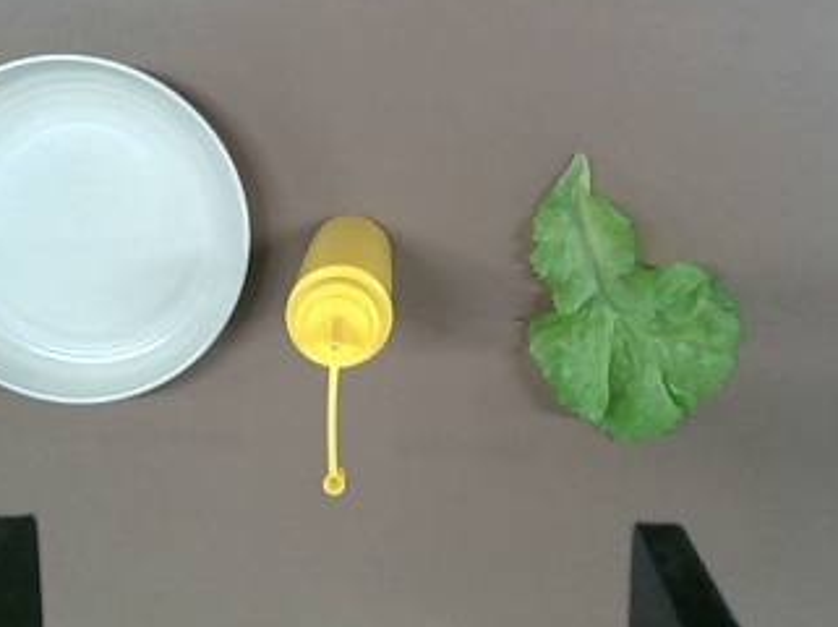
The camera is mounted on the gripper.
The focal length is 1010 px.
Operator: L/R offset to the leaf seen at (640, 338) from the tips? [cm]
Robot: 14.8 centimetres right
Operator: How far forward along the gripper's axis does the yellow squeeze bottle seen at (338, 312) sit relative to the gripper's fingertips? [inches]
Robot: ~10.8 inches
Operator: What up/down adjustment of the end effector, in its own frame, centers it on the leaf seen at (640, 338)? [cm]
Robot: 8.1 centimetres down
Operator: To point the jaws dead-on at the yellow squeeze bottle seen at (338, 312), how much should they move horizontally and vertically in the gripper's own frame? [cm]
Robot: 1.8 centimetres left, 3.0 centimetres down
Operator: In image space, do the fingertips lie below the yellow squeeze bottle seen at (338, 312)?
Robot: yes
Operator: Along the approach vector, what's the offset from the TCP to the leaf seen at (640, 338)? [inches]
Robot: ~16.4 inches
